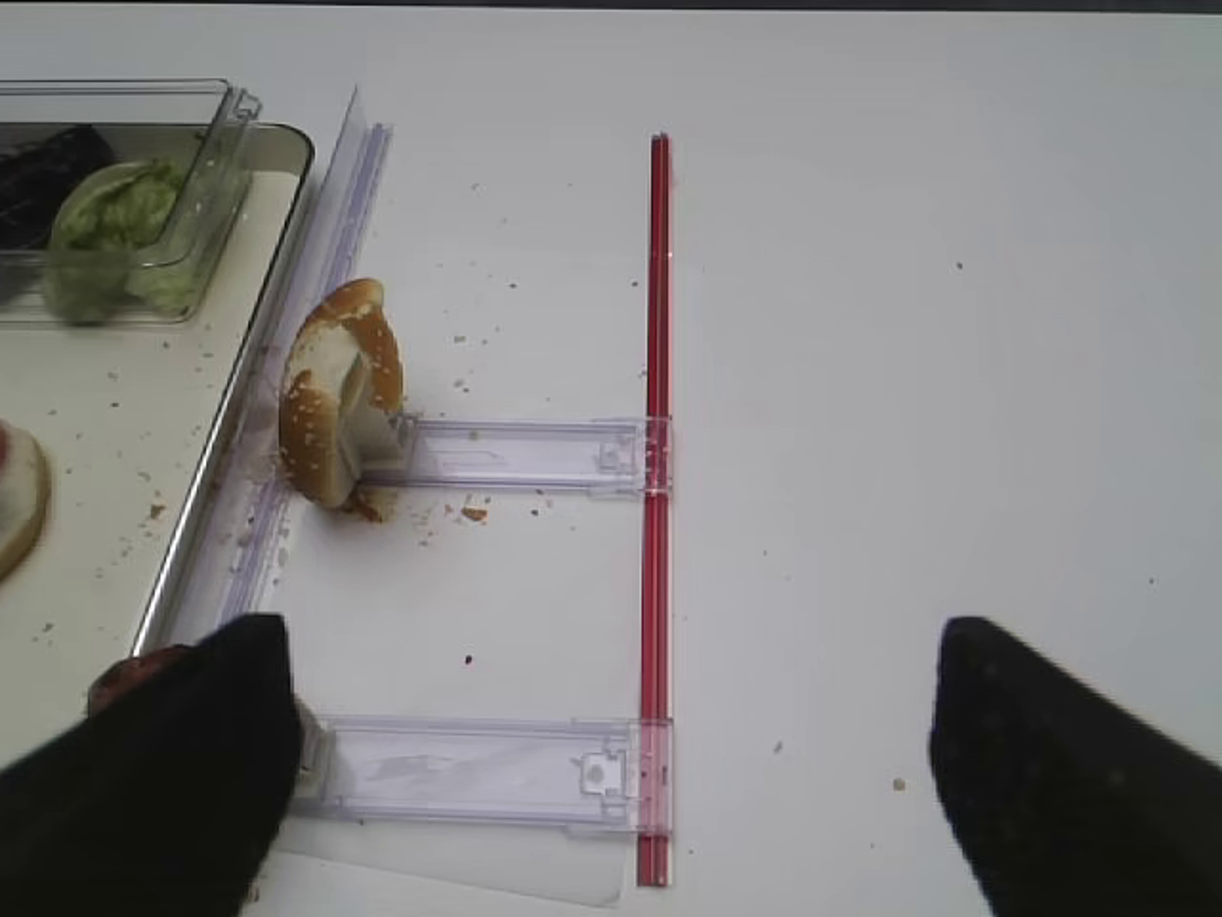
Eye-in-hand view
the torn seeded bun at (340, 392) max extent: 3.4 inches
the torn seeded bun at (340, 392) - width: 1.8 inches
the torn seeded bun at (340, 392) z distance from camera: 13.2 inches
